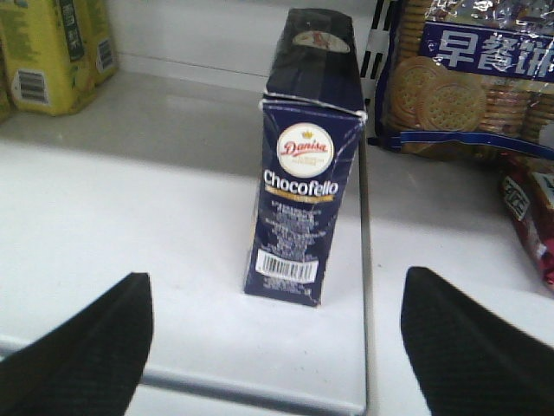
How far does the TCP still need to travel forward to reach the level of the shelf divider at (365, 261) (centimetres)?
14.3
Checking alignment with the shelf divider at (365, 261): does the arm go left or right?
right
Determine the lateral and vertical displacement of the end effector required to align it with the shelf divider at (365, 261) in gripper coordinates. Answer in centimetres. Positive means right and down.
6.0, 7.0
